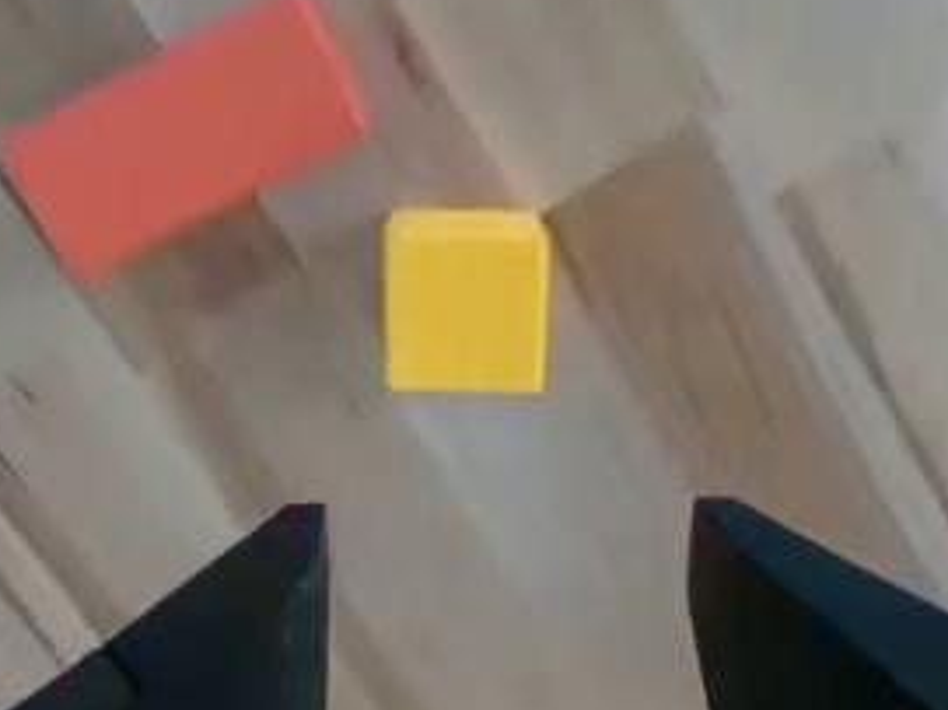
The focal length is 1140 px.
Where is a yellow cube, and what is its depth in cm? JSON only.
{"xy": [467, 295], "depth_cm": 20.7}
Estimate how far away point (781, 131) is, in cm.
22.7
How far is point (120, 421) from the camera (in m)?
0.246
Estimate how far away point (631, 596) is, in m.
0.254
